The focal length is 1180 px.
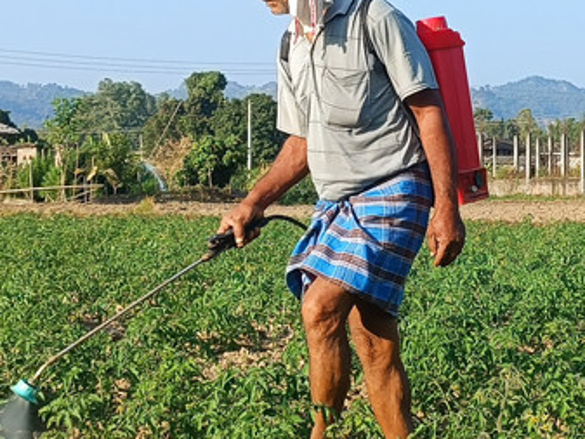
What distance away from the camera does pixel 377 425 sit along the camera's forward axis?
4087 millimetres

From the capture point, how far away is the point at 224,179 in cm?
4168

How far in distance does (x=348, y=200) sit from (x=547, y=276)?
6.80 m

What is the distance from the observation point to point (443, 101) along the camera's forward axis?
4.04 metres

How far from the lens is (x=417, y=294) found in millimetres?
9347

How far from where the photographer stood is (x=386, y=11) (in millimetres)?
3967

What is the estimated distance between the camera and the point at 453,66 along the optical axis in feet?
13.5

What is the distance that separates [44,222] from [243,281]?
15.3m

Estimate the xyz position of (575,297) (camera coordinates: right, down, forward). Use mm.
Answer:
(2158, 594, 8980)

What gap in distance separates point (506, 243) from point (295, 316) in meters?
9.80

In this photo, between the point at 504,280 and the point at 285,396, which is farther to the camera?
the point at 504,280

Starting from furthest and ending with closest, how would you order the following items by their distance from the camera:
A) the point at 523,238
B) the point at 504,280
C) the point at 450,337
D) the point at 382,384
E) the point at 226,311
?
the point at 523,238
the point at 504,280
the point at 226,311
the point at 450,337
the point at 382,384

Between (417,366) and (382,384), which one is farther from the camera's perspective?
(417,366)

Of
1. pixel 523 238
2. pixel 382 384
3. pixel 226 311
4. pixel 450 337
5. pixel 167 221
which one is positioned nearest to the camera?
pixel 382 384

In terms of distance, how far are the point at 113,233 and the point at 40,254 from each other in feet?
16.3

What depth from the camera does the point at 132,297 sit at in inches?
385

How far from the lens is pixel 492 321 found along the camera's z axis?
835cm

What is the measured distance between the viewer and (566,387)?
4.66 meters

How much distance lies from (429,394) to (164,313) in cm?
357

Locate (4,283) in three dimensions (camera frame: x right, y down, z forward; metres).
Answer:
(-2.54, 0.57, 10.55)

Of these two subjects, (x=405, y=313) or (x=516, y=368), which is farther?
(x=405, y=313)

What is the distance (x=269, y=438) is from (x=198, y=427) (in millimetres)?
590

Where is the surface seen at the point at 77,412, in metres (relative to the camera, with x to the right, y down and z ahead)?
(-0.82, 0.74, 4.58)
